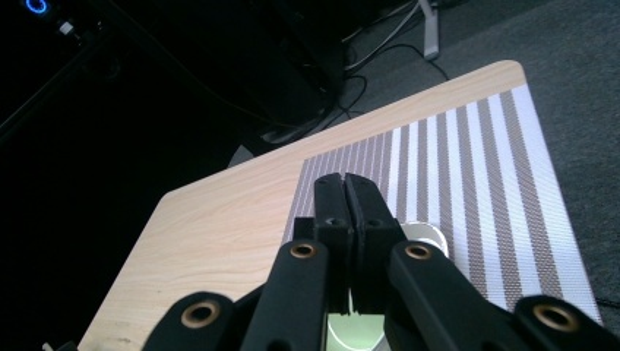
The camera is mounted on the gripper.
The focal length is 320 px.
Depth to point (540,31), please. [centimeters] It's 120.2 centimeters away.
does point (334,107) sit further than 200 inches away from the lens Nope.
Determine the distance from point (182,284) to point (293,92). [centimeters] About 134.4 centimeters apart.
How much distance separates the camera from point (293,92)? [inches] 67.1 inches or so.
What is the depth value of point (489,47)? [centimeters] 132.9 centimeters, roughly.
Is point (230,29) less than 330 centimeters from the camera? Yep.
